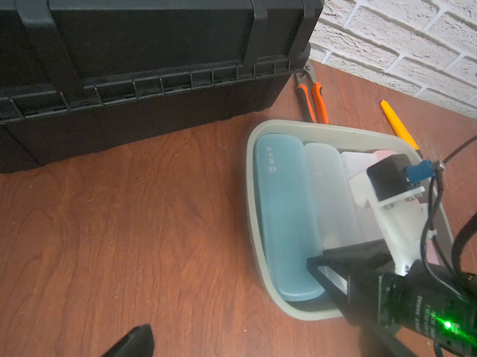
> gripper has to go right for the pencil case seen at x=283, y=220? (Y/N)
Y
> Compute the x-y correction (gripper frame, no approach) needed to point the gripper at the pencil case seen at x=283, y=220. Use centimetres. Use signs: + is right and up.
(4, -7)
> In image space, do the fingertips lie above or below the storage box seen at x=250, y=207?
below
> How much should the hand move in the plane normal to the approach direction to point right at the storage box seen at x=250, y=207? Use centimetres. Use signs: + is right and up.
(-1, -4)
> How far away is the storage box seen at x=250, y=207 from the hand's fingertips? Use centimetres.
18
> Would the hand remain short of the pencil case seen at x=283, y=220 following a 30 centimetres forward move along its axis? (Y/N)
N
